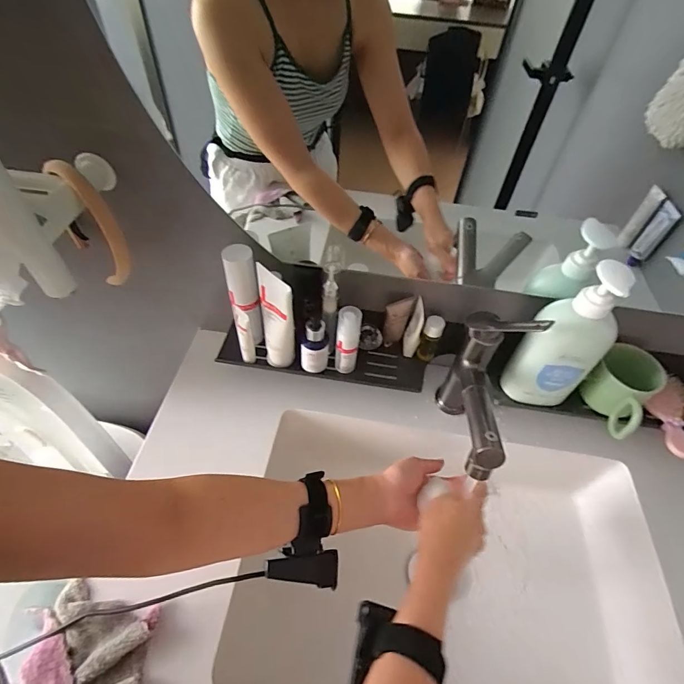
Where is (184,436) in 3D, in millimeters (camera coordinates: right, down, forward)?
(-290, 174, 748)

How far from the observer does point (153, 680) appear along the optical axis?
40.4cm

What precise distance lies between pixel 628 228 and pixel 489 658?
2.889 feet

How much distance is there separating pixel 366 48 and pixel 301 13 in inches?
7.25

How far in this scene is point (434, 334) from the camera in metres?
0.566

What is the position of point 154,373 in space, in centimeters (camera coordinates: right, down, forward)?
(-36.1, 6.1, 78.5)

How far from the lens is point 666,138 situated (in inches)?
30.59

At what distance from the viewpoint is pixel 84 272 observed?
646 mm

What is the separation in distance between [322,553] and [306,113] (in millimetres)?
792

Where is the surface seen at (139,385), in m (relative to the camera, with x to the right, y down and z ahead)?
(-0.402, 0.086, 0.810)

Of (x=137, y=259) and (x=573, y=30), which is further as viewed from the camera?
(x=573, y=30)

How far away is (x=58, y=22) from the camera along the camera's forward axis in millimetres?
353

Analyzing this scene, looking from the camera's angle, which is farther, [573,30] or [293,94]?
[573,30]

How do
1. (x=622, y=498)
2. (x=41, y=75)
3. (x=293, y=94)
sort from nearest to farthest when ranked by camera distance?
(x=41, y=75)
(x=622, y=498)
(x=293, y=94)

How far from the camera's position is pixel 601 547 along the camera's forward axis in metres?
0.583

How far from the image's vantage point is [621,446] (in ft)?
1.875

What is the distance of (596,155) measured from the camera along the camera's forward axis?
1.469 m

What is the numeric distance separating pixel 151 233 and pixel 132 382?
37.9 cm

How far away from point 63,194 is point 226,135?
1.767 ft

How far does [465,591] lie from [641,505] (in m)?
0.289

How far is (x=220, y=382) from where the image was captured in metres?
0.754

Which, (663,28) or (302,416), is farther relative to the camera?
(663,28)

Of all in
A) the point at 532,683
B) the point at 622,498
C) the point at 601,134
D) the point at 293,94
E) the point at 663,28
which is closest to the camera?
the point at 532,683
